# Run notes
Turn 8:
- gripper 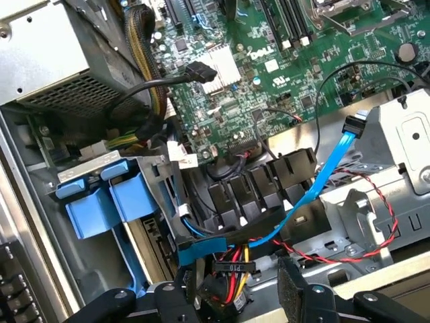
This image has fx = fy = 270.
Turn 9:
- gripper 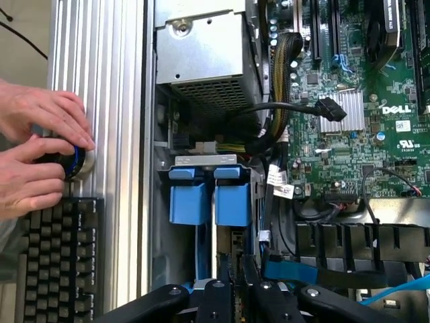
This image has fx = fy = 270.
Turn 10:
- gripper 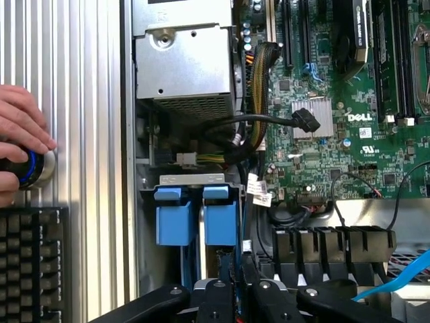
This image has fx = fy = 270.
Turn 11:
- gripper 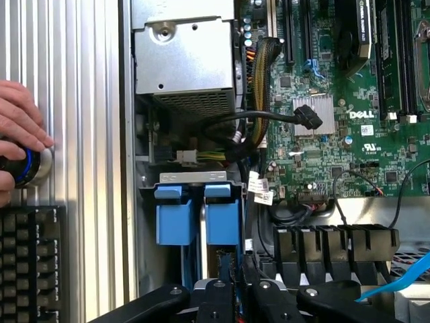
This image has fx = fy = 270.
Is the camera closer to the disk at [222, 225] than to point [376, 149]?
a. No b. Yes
b.
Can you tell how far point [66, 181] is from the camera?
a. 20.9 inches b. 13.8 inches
b.
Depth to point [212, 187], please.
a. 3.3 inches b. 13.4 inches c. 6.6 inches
c.
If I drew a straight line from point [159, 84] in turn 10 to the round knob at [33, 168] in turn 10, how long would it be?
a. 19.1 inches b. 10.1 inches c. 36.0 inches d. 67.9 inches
b.
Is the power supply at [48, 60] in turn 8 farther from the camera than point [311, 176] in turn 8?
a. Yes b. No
b.
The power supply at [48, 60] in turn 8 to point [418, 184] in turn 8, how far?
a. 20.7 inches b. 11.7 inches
b.
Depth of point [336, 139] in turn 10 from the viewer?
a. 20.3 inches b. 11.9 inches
b.
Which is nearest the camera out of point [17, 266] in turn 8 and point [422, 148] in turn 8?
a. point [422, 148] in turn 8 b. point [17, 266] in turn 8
a.
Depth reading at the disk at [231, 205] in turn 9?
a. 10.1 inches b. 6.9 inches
b.
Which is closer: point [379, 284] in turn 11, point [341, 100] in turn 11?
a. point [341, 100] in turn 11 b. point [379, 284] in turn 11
b.
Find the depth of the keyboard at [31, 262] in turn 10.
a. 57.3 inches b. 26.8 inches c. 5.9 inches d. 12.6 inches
d.
